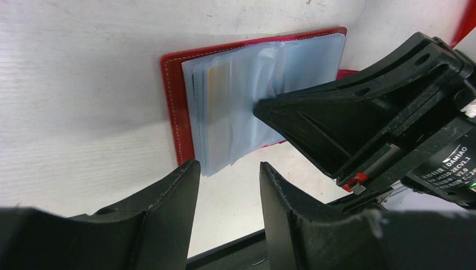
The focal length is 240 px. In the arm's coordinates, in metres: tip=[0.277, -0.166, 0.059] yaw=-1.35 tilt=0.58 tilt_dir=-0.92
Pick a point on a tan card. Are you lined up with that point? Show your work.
Tan card: at (216, 104)
Going straight down, the gripper lands at: (198, 127)
Offset right in the picture: about 0.016 m
Offset up in the picture: about 0.016 m
Picture right, in the arm's axes = (cos(yaw), sin(yaw)) = (cos(-1.35), sin(-1.35)) = (0.219, -0.976)
Picture up, in the arm's axes = (-sin(yaw), cos(yaw)) = (0.976, 0.219)
Move = offset right * picture right + offset up * picture up = 0.016 * (0.219, -0.976) + 0.016 * (0.976, 0.219) = (0.019, -0.012) m
Target = tip + move = (0.277, -0.166) + (0.019, -0.012) = (0.296, -0.178) m
Length of the move = sqrt(0.019^2 + (-0.012)^2) = 0.022 m
Lined up (within 0.02 m)? 0.022 >= 0.02, so no
